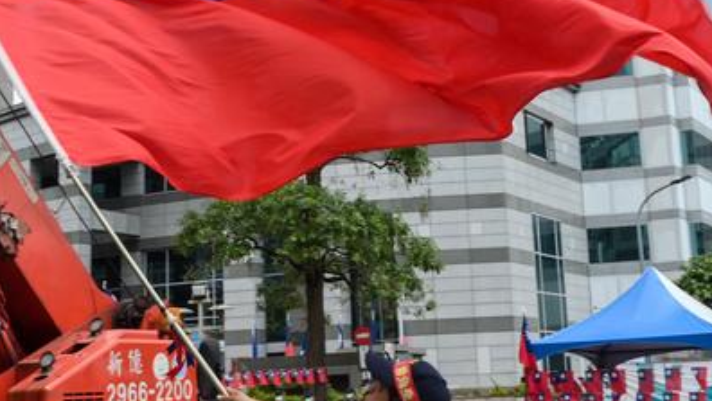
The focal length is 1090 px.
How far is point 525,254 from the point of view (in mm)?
37986

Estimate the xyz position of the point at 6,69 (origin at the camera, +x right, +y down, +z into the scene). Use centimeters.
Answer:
(-186, -70, 573)

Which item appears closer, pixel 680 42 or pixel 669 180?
pixel 680 42

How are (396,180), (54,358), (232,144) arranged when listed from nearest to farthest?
1. (232,144)
2. (54,358)
3. (396,180)

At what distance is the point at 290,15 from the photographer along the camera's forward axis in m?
7.23

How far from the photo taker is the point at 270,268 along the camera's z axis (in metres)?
38.8

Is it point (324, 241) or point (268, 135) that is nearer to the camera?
point (268, 135)

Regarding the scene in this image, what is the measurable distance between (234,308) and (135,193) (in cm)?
829

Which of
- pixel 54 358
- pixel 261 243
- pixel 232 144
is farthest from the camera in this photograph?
pixel 261 243

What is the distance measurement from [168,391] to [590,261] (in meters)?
35.9

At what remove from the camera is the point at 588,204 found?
143 feet

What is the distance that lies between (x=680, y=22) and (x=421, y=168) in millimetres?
18958

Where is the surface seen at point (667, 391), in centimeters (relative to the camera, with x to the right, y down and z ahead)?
(566, 345, 2013)

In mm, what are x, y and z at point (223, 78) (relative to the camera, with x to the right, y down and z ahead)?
(-823, -761, 6739)

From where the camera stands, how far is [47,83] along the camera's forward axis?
5965 millimetres

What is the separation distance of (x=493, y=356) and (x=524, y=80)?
30.6 meters

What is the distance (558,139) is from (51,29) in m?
37.1

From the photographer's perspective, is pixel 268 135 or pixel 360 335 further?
pixel 360 335

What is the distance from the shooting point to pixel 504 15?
6.91 meters

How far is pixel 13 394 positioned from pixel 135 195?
37.4 m

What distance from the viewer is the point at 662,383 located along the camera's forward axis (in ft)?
66.3

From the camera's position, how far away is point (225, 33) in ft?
22.8

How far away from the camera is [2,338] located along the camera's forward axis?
28.4 ft
